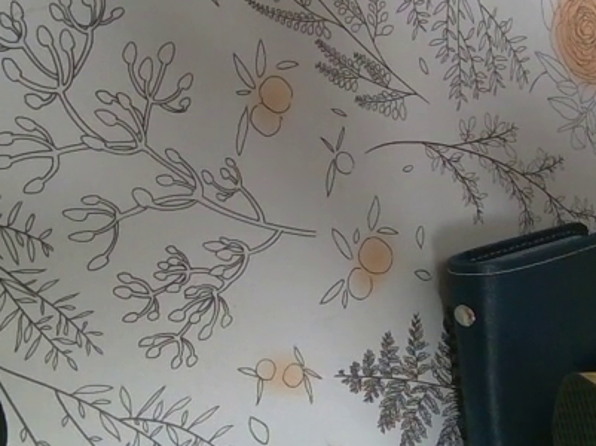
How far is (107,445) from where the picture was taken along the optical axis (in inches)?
5.64

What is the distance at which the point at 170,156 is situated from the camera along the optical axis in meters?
0.148

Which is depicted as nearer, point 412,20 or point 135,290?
point 135,290

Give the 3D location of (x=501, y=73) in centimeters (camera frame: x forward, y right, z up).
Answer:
(20.3, 7.1, 5.2)

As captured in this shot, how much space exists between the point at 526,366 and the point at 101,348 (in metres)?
0.126

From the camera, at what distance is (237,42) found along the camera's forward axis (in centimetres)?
15.6

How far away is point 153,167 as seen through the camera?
0.146 meters

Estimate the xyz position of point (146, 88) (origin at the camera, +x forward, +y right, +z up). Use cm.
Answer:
(14.5, -3.9, 3.4)

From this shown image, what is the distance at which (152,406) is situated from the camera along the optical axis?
0.487 ft

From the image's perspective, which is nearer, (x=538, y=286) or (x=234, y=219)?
(x=234, y=219)

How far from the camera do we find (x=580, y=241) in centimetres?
19.5

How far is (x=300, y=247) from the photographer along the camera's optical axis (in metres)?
0.167

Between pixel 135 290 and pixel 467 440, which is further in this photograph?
pixel 467 440

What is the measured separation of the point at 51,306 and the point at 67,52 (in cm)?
6.1

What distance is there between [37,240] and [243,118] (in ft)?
0.202

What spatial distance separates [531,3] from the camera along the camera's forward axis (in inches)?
8.23

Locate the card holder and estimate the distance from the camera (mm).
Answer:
(543, 382), 187 mm

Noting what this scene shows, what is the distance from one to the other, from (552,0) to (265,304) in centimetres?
15.6
